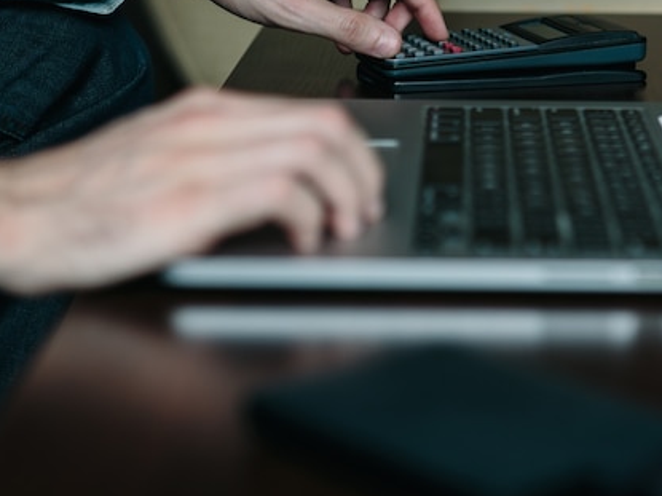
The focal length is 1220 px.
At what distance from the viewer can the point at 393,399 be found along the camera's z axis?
0.45 meters

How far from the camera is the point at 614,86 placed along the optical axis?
1.09m

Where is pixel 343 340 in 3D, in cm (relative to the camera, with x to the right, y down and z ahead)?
(1, 4, 55)

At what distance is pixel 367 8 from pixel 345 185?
2.06ft

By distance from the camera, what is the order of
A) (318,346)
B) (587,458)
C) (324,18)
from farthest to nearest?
1. (324,18)
2. (318,346)
3. (587,458)

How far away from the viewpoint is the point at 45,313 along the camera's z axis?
1166 mm

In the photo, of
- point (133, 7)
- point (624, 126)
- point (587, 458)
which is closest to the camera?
point (587, 458)

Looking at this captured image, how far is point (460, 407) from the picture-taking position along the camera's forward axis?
439 mm

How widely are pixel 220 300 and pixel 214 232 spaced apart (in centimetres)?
4

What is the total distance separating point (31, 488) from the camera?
447mm

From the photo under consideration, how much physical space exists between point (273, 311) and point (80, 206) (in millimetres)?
104

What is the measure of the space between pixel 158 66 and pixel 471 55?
4.43 feet

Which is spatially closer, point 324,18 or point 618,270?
point 618,270

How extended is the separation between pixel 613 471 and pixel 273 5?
80 cm

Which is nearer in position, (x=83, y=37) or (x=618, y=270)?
(x=618, y=270)

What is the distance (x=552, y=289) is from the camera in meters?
0.59

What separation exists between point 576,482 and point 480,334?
0.55 ft

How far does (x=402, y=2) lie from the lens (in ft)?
3.73

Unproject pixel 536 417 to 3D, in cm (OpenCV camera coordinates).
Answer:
(7, 6, 43)

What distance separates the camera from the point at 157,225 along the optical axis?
0.57 m

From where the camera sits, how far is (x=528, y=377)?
1.56 feet

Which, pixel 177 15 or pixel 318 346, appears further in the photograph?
pixel 177 15

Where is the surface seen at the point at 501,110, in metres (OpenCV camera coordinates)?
(0.12, -0.10, 0.88)
